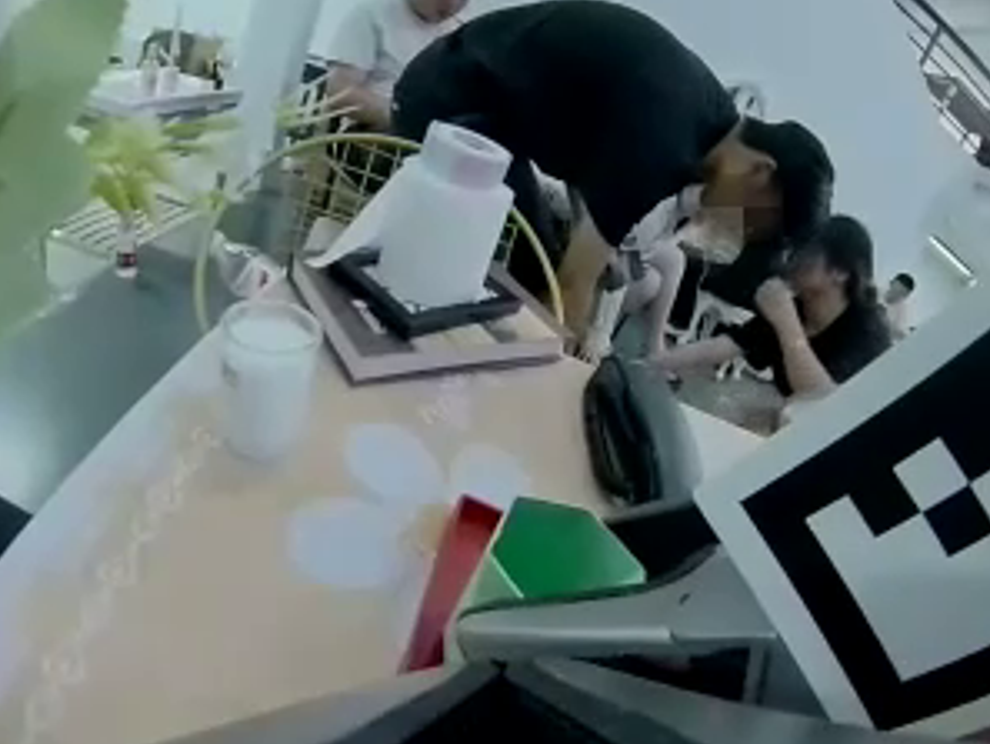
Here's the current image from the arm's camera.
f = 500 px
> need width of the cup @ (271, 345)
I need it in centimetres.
5 cm
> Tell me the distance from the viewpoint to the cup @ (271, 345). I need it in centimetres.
25 cm
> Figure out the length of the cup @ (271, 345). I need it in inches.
4 in
